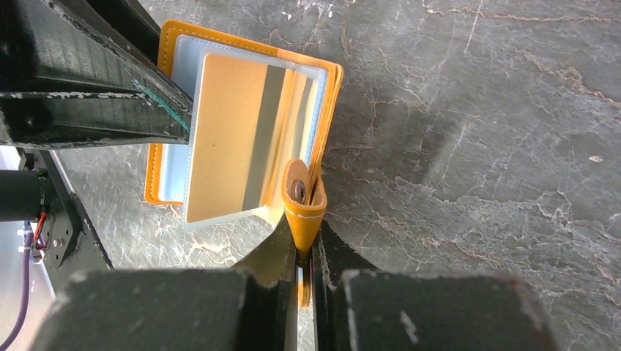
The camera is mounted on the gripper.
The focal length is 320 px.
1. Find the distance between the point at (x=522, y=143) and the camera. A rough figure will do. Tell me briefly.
Estimated at 13 cm.
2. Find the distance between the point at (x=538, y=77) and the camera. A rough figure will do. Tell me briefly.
Estimated at 13 cm.
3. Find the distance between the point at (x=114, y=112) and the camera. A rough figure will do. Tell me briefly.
Estimated at 14 cm.
